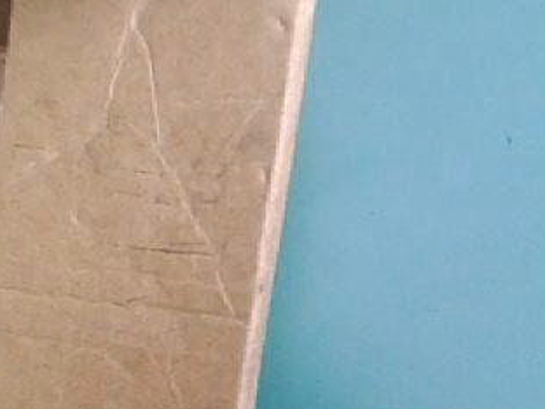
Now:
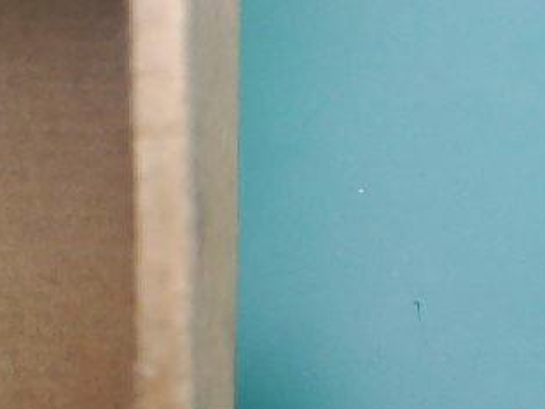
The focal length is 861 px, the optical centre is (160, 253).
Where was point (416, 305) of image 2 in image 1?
[501, 138]
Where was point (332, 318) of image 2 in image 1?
[395, 144]
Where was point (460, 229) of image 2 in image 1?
out of view
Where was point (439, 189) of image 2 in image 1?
out of view
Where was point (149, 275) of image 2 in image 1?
moved
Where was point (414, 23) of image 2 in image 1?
out of view
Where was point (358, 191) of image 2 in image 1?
out of view
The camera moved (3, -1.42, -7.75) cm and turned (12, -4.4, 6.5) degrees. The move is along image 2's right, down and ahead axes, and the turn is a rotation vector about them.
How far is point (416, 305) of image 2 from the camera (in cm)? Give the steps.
Match in image 1: (501, 138)
Lens distortion: small
Corrected for the turn = (501, 138) rotated by (-12, 4.4, -6.5) degrees = (570, 275)
Disparity in x = 570 − 416 = 154 px
Pixels from centre = 570 − 160 = 410 px
Depth = (focal length × move right − pixels from centre × move ahead) / disparity = (861 × 3 − 410 × (-7.75)) / 154 = (2583 − (-3177.5)) / 154 = 5760.5 / 154 = 37.4 cm
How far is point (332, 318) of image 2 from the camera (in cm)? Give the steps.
Match in image 1: (395, 144)
Lens distortion: small
Corrected for the turn = (395, 144) rotated by (-12, 4.4, -6.5) degrees = (462, 294)
Disparity in x = 462 − 332 = 130 px
Pixels from centre = 462 − 160 = 302 px
Depth = (focal length × move right − pixels from centre × move ahead) / disparity = (861 × 3 − 302 × (-7.75)) / 130 = (2583 − (-2340.5)) / 130 = 4923.5 / 130 = 37.9 cm
